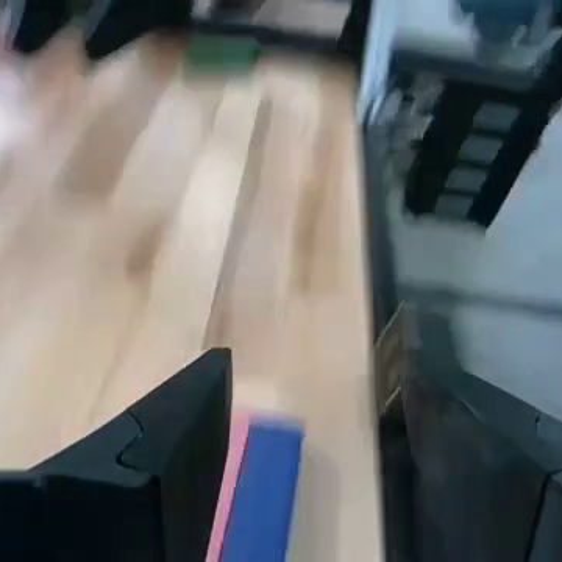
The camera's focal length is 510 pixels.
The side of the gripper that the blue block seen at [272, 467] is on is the left.
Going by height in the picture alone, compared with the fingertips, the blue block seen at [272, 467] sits lower.
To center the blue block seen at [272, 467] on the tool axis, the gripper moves 1.2 cm left and 9.8 cm down.
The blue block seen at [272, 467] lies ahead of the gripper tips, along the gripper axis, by 8.8 cm.
